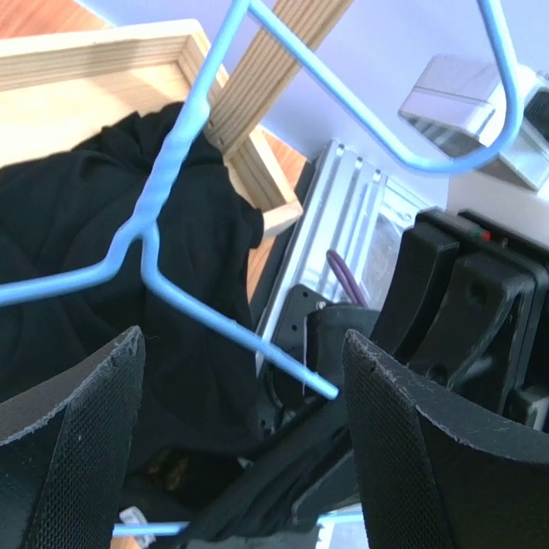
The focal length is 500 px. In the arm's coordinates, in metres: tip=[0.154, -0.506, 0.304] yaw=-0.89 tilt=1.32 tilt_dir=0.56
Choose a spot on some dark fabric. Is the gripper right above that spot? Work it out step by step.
Dark fabric: at (46, 219)
Where the gripper would land: (89, 436)
Gap right in the image ≈ -0.061 m
Gap up in the image ≈ 0.158 m
Image right, in the arm's axes = (cos(yaw), sin(yaw)) = (cos(-0.89), sin(-0.89)) = (0.629, -0.777)
Image up, in the arm's axes = (-sin(yaw), cos(yaw)) = (0.777, 0.629)
Move = gap right · image right + gap up · image up = -0.061 · (0.629, -0.777) + 0.158 · (0.777, 0.629) = (0.084, 0.147) m
New position = tip + move = (0.154, -0.506) + (0.084, 0.147) = (0.238, -0.359) m
Length of the move = √(0.084² + 0.147²) = 0.169 m
Lined up (within 0.02 m)? 0.169 ≥ 0.02, so no
